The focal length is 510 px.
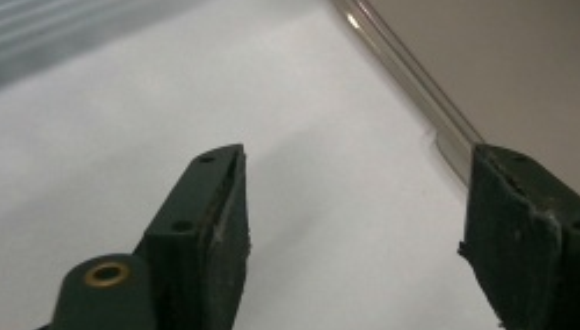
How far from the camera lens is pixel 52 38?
15.8cm

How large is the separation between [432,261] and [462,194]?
0.102 feet

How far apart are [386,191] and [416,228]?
16 millimetres

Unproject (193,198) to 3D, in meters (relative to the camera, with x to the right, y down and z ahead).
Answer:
(-0.015, 0.005, 0.080)

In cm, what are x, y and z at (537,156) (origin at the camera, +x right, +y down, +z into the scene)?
(10.0, -0.3, 19.9)

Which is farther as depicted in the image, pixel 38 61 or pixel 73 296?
pixel 38 61

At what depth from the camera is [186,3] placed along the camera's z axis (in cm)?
18.0

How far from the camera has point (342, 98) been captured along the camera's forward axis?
7.24 inches

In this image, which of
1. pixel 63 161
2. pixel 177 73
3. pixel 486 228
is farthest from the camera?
pixel 177 73

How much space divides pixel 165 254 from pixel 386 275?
103 millimetres

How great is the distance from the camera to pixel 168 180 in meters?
0.150

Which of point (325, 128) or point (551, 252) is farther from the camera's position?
point (325, 128)

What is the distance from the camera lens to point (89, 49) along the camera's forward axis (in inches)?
6.31

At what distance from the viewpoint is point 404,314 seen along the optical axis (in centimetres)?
15.6

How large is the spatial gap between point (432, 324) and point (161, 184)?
0.093 meters

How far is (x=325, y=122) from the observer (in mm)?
177

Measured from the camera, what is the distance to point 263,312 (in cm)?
14.3

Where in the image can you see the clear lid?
(571, 42)
